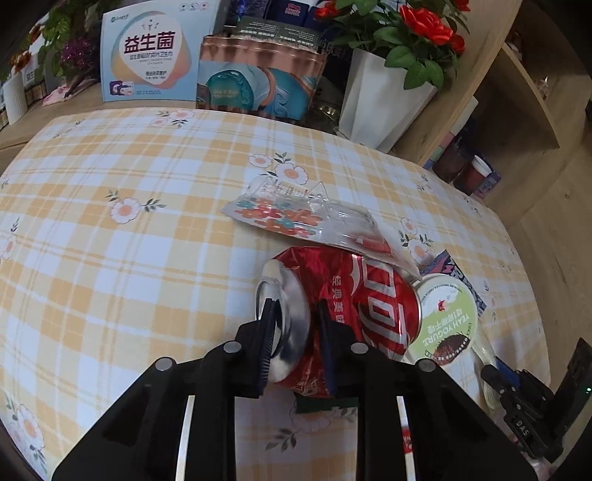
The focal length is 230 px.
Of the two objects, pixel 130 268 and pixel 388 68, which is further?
pixel 388 68

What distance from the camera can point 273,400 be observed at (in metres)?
0.12

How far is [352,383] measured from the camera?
0.06m

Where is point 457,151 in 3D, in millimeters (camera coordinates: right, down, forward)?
(415, -241, 436)

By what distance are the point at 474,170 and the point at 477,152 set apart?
0.656ft

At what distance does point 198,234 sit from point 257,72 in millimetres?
273

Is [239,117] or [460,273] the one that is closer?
[460,273]

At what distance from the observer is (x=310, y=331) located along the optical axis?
109mm

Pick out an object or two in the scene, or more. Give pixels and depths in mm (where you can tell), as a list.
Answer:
- crushed red can [348,307]: 123 mm
- checked tabletop [111,259]: 134 mm
- clear plastic wrapper [307,218]
- green-lidded yogurt tub [444,322]: 148 mm

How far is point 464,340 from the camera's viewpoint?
14.3 cm

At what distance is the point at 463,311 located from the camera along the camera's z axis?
0.15 m

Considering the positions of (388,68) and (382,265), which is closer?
(382,265)

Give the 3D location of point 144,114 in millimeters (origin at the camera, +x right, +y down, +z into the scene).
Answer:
(-229, -202, 249)

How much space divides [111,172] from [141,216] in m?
0.09

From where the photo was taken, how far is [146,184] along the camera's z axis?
182 millimetres

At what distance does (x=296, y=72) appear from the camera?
0.881ft

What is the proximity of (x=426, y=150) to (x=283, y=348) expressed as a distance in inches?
17.38

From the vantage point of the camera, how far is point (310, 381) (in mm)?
103
